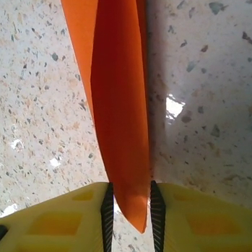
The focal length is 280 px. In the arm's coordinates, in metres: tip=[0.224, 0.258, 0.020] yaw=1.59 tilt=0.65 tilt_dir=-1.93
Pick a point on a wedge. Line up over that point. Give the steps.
Wedge: at (112, 59)
Spot straight below the gripper: (146, 183)
Offset right in the image ≈ -0.011 m
Offset up in the image ≈ 0.043 m
Image right, in the arm's axes = (cos(yaw), sin(yaw)) = (cos(1.59), sin(1.59)) = (-0.019, 1.000)
Image up, in the arm's axes = (-sin(yaw), cos(yaw)) = (-1.000, -0.019)
Move = offset right · image right + offset up · image up = -0.011 · (-0.019, 1.000) + 0.043 · (-1.000, -0.019) = (-0.043, -0.012) m
Target = tip + move = (0.224, 0.258) + (-0.043, -0.012) = (0.181, 0.246) m
Length of the move = √((-0.043)² + (-0.012)²) = 0.045 m
Lined up to begin with (within 0.02 m)? 0.045 ≥ 0.02, so no
